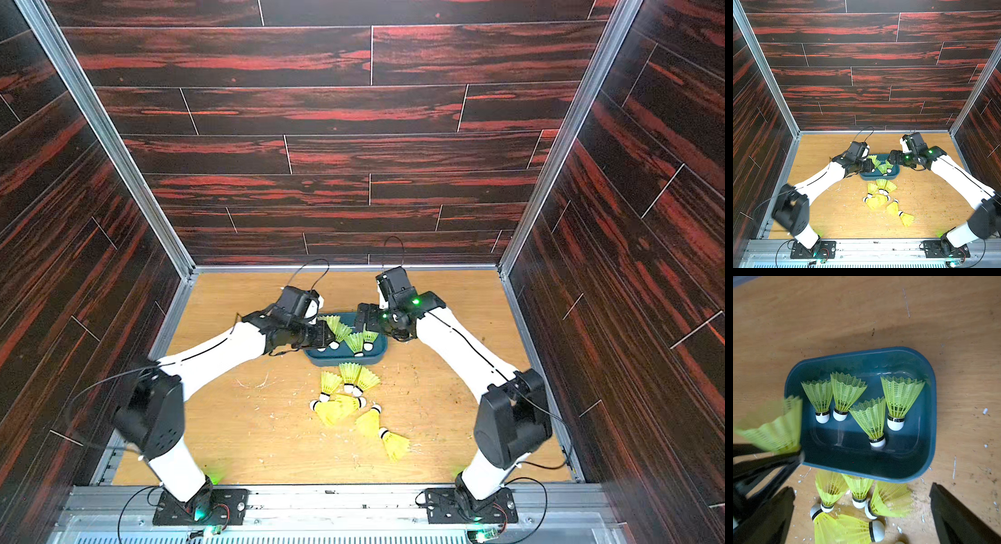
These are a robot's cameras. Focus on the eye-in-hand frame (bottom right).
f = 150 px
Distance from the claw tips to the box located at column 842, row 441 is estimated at 20 cm.
